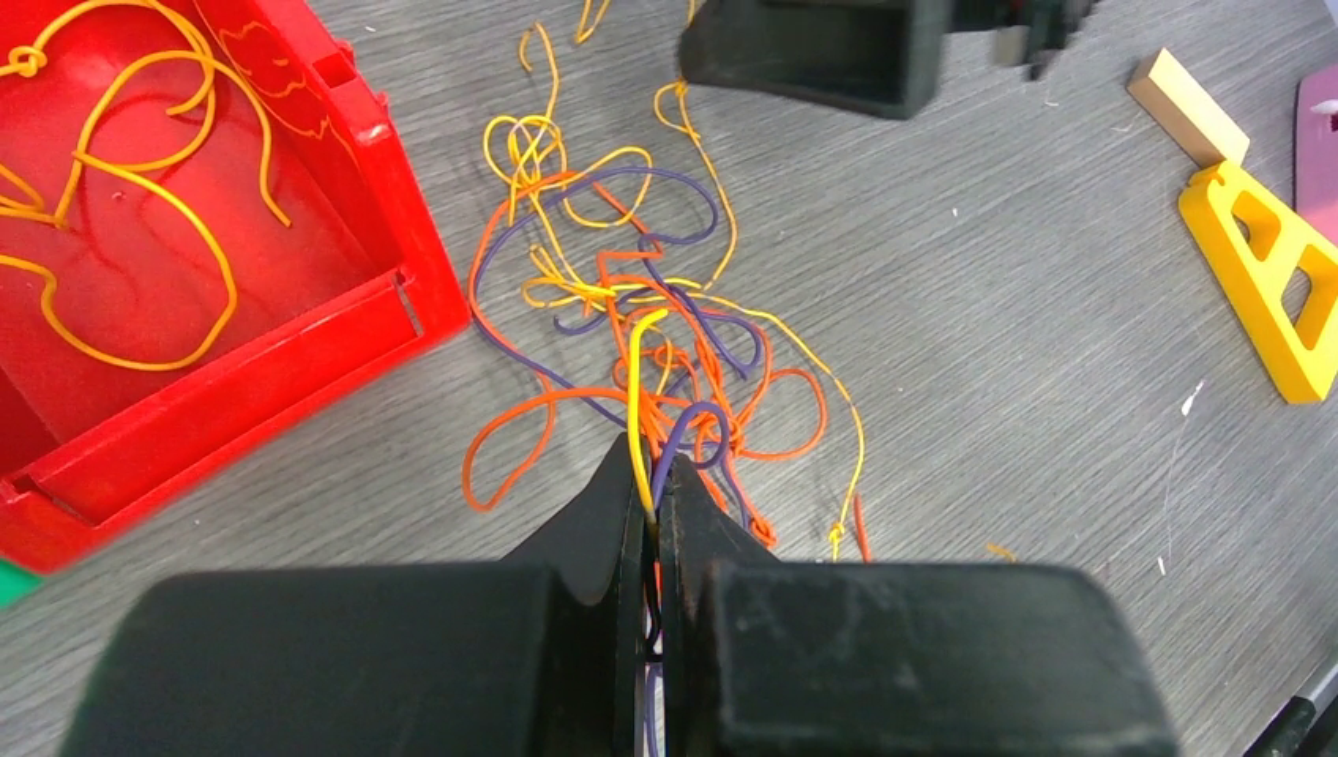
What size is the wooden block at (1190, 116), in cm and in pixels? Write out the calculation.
True size: about 7.5 cm
Opposite edges: (1141, 63), (1235, 163)
Apparent size = sqrt((1235 - 1141)^2 + (163 - 63)^2) = 137 px
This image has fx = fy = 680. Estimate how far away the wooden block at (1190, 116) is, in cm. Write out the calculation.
Depth = focal length * true size / apparent size = 680 * 7.5 / 137 = 37.2 cm
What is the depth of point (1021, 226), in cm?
32.5
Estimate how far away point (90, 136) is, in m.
0.201
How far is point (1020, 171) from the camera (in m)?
0.330
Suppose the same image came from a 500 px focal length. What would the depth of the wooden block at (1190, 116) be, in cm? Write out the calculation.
Depth = focal length * true size / apparent size = 500 * 7.5 / 137 = 27.4 cm
